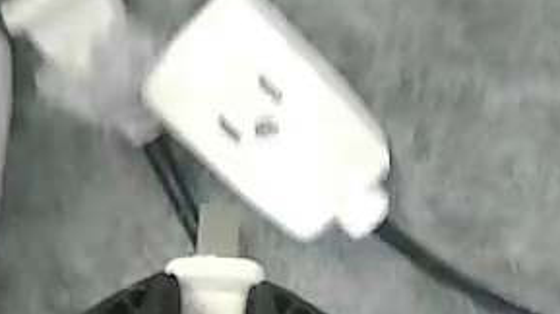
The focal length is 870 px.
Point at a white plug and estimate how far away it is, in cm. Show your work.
Position in the image: (241, 86)
Edge pixels: (182, 28), (378, 224)
Apparent size = √((378 − 182)² + (224 − 28)²) = 277 px
True size ≈ 6.0 cm
Depth = focal length × true size ÷ apparent size = 870 × 6.0 ÷ 277 = 18.8 cm
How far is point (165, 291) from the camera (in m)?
0.127
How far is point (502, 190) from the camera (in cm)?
20.3
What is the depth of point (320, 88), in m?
0.176
